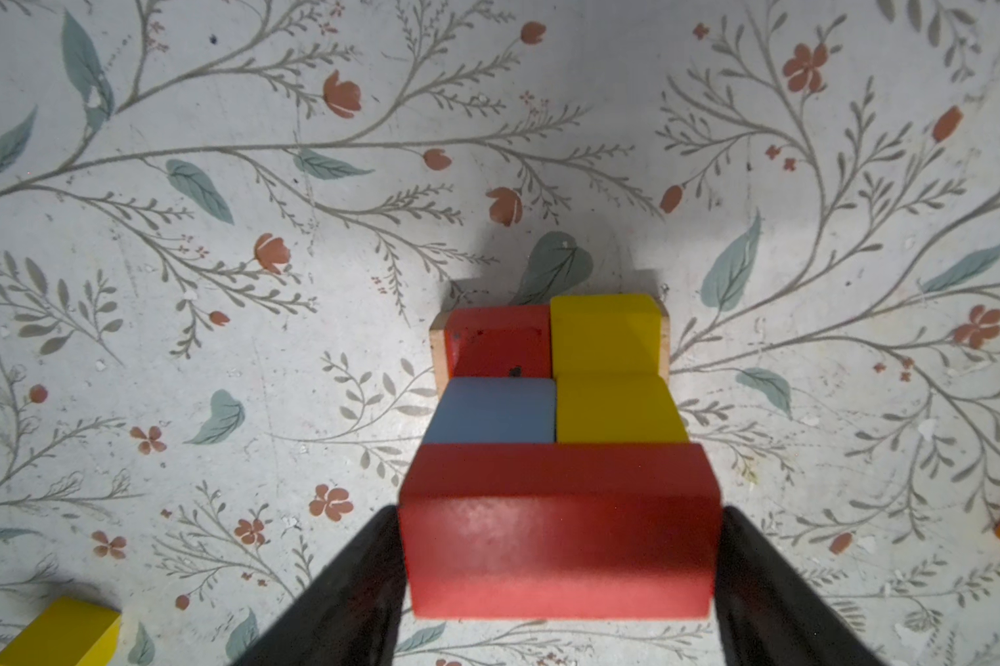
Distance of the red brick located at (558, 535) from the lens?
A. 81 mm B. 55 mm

A. 81 mm

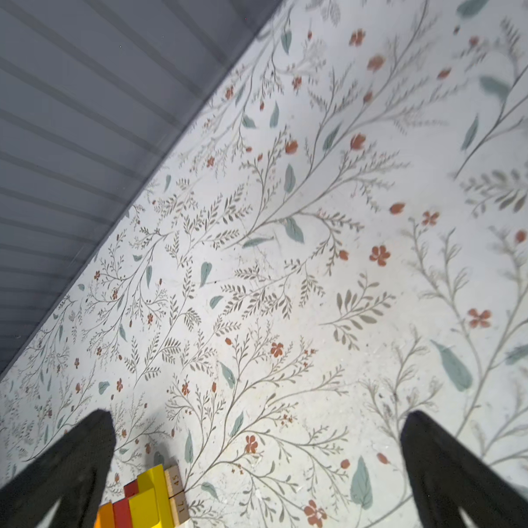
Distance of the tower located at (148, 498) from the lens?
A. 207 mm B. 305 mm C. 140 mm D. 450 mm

B. 305 mm

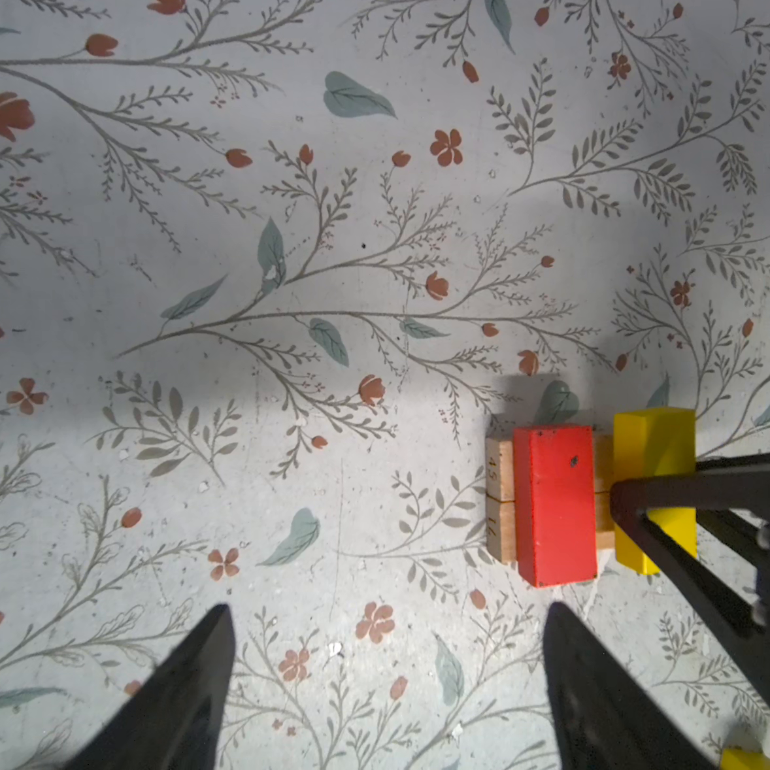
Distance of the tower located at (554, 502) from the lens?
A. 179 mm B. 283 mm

A. 179 mm

